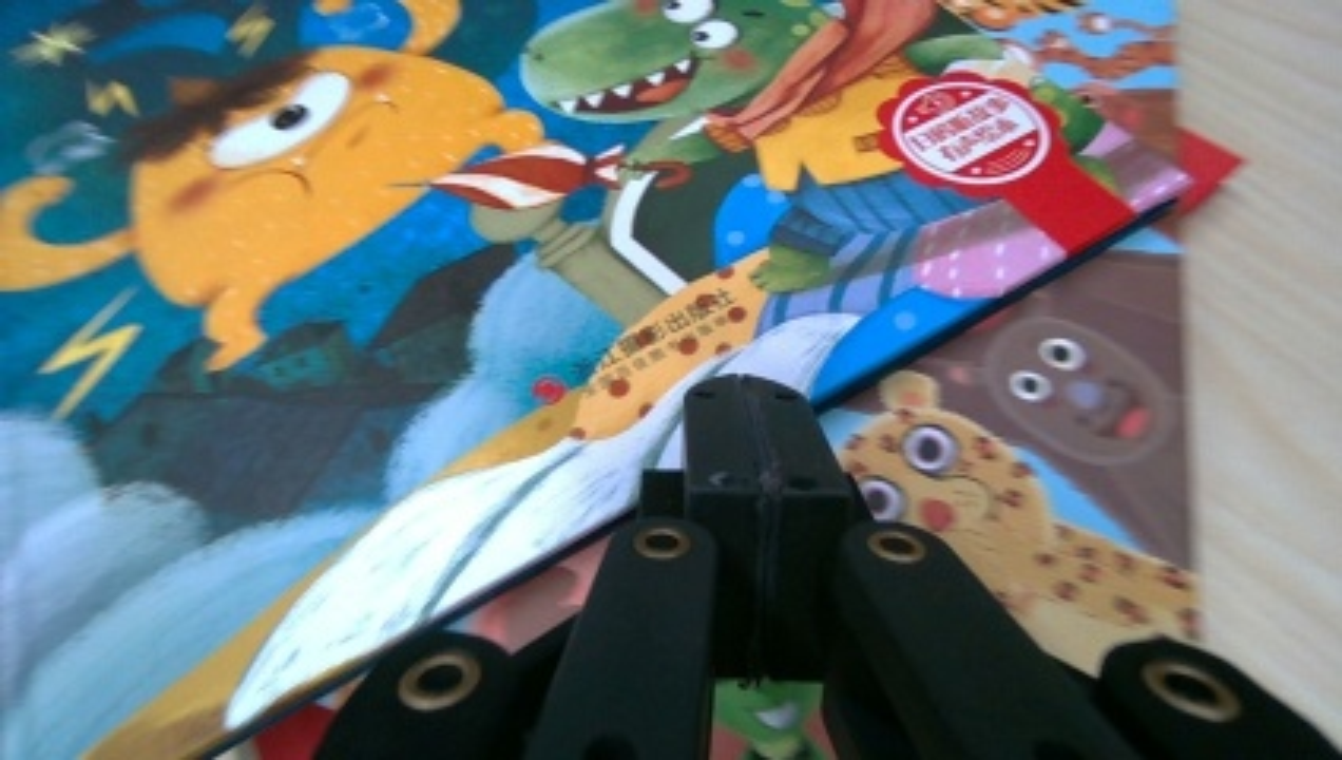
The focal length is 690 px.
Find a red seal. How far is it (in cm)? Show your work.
Pixel: (970, 134)
Opposite edges: (895, 98), (1127, 207)
Apparent size = √((1127 − 895)² + (207 − 98)²) = 256 px
True size ≈ 5.2 cm
Distance = focal length × true size ÷ apparent size = 690 × 5.2 ÷ 256 = 14.0 cm
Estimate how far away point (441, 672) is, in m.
0.053
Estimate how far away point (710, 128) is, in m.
0.150
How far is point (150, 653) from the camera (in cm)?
9.1
